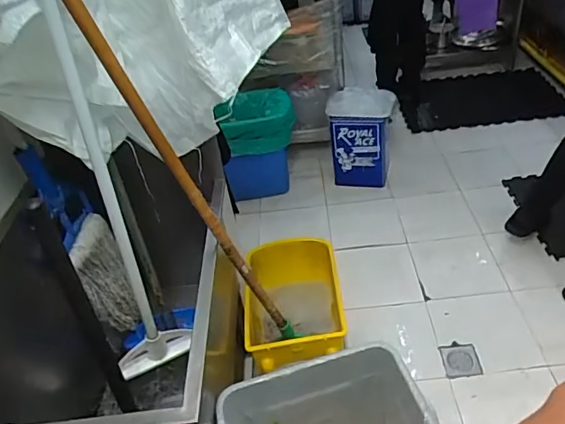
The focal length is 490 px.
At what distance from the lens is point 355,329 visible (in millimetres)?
1576

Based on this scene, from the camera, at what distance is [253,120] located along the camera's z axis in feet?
6.53

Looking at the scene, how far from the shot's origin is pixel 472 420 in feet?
4.27

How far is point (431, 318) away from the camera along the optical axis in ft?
5.17

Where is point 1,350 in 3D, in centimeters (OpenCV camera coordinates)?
(-57.6, 28.4, 103.5)

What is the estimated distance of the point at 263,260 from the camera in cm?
149.4

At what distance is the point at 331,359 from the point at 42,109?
712 millimetres

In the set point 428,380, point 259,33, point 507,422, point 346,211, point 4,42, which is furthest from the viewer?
point 346,211

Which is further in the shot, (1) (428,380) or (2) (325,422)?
(1) (428,380)

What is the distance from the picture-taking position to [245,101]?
6.607 feet

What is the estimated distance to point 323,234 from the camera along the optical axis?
206.4 centimetres

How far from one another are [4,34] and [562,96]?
2589 mm

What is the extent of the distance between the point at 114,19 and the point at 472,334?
4.316ft

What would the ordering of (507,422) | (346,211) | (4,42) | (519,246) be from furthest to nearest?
(346,211) > (519,246) > (507,422) > (4,42)

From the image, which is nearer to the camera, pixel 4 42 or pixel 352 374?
pixel 4 42

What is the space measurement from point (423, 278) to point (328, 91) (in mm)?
967

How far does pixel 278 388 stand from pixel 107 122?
0.63 metres

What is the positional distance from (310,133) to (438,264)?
89.1 centimetres

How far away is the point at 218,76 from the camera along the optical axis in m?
0.77

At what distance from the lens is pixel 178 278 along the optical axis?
1351 millimetres

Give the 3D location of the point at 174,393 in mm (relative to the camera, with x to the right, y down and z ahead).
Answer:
(-244, 414, 1123)

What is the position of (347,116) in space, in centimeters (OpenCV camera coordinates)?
(26.9, -39.9, 201.2)

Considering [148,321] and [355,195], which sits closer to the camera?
[148,321]
